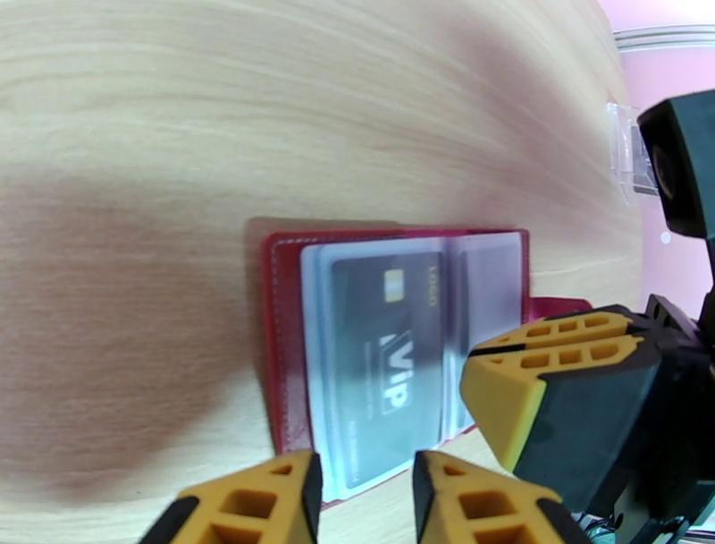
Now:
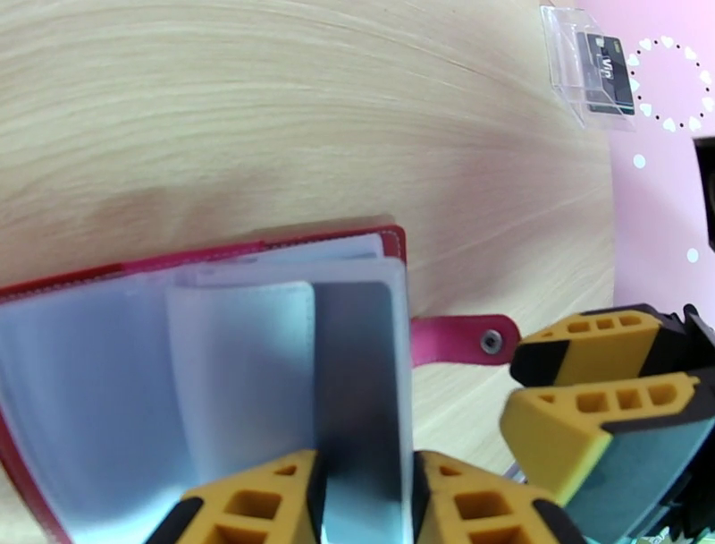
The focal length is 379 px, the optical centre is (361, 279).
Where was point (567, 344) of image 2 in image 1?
moved
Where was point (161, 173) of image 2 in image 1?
[455, 176]
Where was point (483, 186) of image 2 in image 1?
[573, 234]
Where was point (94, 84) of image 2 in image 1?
[424, 105]
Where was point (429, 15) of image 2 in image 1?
[554, 113]
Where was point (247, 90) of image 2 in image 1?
[488, 143]
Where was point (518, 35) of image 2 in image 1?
[594, 128]
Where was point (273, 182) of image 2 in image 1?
[496, 201]
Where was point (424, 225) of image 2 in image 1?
[547, 250]
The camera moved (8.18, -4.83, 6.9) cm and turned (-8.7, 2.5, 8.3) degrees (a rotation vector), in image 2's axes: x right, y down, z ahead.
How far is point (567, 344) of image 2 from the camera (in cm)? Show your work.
In image 1: it moved, so can't triangulate
Depth by eye ≈ 12.6 cm
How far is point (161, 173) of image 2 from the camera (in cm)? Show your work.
In image 1: (455, 176)
Lens distortion: too large to triangulate
Depth by eye ≈ 8.8 cm
